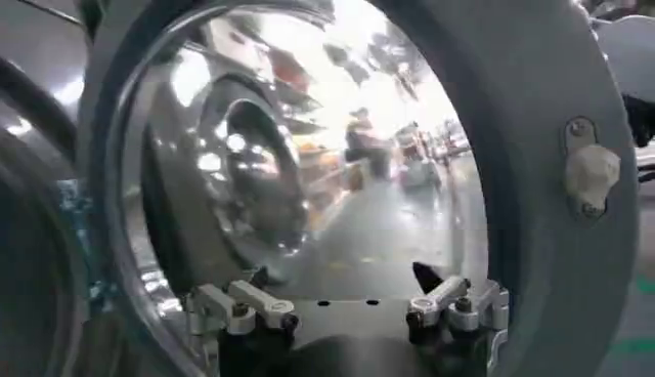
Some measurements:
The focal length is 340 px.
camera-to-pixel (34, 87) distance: 38.8 cm.
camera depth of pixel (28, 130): 38.2 cm.
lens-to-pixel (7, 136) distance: 36.2 cm.
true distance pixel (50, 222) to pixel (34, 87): 15.7 cm.
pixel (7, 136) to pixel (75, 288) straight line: 18.2 cm.
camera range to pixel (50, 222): 38.4 cm.
